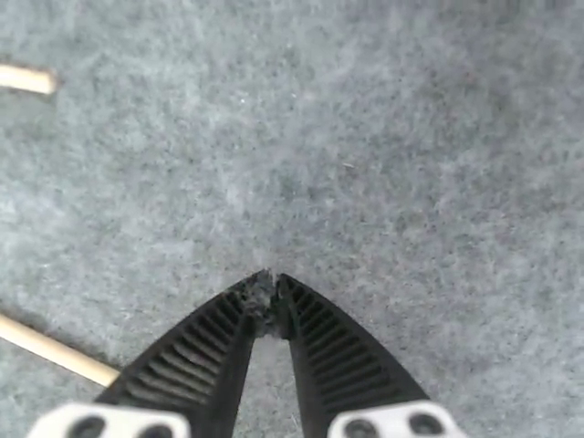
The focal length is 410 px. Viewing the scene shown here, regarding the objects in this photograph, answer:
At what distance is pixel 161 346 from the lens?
96 mm

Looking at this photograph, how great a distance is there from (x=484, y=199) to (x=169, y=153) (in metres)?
0.100

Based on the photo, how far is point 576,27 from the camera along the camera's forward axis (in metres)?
0.123

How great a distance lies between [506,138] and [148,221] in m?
0.115

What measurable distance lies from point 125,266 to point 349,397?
3.28 inches

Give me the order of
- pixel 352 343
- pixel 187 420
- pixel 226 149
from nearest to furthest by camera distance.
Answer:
1. pixel 187 420
2. pixel 352 343
3. pixel 226 149

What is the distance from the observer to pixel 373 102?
12.6 centimetres

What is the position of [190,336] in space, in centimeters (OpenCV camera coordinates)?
(-2.4, 2.9, 10.0)

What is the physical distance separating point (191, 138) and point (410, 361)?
0.348 ft

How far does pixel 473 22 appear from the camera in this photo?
12.2cm

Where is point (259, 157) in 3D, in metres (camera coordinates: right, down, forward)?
(-0.009, -0.018, 0.128)

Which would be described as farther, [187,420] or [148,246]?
[148,246]

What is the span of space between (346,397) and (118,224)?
86 millimetres

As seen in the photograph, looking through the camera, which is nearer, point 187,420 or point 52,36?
point 187,420

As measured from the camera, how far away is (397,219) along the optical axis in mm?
134

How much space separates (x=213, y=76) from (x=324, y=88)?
0.033 metres

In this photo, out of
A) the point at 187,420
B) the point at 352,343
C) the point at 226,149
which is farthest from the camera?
the point at 226,149

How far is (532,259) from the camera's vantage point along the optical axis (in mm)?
140

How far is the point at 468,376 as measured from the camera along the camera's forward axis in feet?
0.488

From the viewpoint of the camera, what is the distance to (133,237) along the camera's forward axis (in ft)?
0.429

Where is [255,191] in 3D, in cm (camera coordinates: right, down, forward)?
(-1.0, -0.8, 13.0)

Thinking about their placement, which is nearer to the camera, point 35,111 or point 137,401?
point 137,401

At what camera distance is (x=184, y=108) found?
0.124 metres
